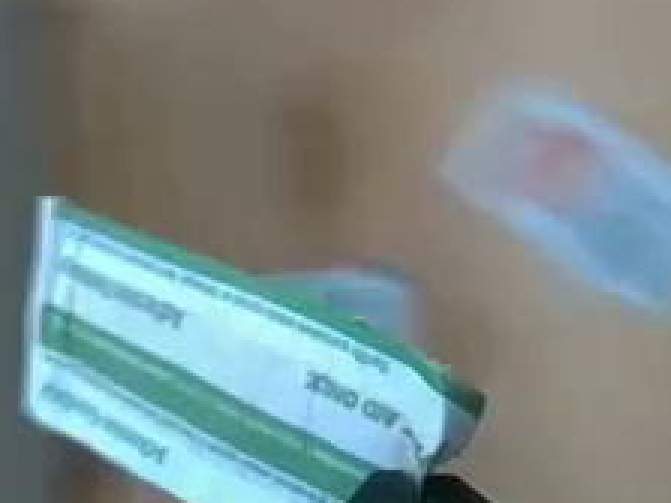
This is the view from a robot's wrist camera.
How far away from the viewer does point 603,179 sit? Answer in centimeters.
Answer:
The camera is 23.8 cm from point 603,179.
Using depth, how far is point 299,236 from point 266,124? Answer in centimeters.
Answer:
Approximately 3.4 cm.
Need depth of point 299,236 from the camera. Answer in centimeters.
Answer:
That's 26.0 cm.
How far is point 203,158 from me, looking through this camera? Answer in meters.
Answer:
Approximately 0.275 m.
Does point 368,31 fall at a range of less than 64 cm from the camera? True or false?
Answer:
true
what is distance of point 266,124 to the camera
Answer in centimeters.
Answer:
I'd estimate 27.1 cm.
